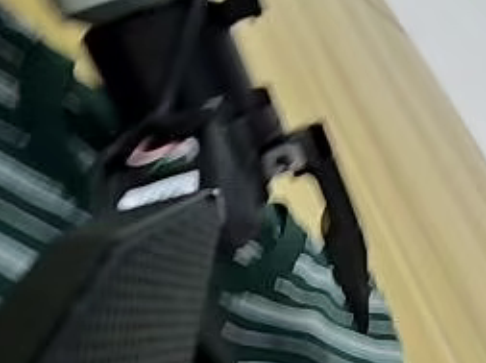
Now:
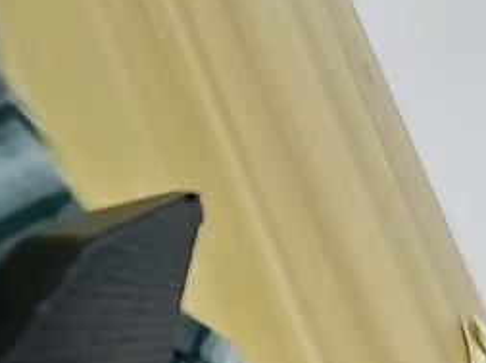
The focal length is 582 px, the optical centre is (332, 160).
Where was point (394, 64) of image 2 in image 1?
out of view
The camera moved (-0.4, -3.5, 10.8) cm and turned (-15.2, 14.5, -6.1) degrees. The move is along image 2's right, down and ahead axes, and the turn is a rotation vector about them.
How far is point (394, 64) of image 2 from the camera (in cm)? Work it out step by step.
Match in image 1: out of view, so can't triangulate
Estimated depth: about 63.3 cm
